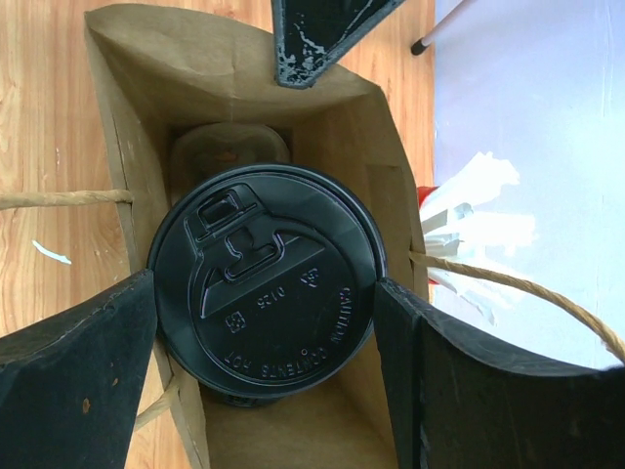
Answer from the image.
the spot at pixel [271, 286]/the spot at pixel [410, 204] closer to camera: The spot at pixel [271, 286].
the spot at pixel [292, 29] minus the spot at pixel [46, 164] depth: -17.2 centimeters.
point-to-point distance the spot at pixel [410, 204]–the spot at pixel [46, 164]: 28.9 centimeters.
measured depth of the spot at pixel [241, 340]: 14.1 centimeters.
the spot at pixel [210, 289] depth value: 13.8 centimeters.
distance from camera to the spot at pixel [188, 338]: 13.9 centimeters.
